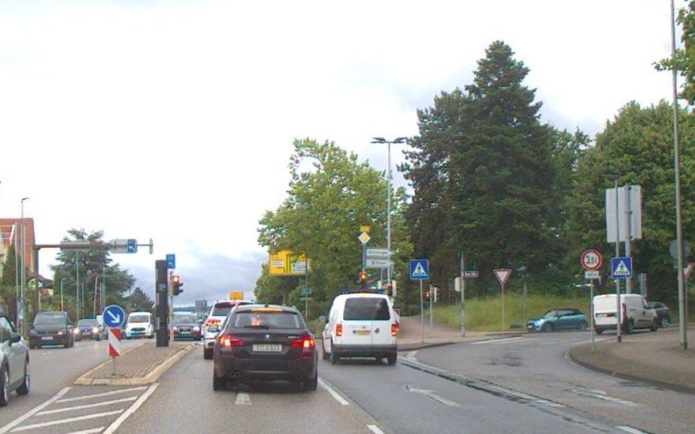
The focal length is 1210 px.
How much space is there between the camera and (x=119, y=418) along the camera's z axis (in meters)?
16.0

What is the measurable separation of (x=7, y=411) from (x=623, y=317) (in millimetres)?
44151

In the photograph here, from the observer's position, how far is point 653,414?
57.0 ft

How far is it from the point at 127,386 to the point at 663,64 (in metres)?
18.0

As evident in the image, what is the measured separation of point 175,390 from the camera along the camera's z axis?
21.3m

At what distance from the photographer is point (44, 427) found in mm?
14987

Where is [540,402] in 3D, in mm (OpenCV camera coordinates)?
(3038, 2778, 19211)

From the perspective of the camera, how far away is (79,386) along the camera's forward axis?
2266 cm

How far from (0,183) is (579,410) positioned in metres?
56.6

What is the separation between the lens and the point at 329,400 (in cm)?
1905

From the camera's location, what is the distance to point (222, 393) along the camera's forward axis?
2056 centimetres

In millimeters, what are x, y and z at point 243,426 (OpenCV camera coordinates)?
(-1291, 2486, 14922)

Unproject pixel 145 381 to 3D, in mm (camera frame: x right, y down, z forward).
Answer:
(-3803, 2952, 22577)

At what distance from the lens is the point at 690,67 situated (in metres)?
32.8

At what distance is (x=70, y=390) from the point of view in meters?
21.7
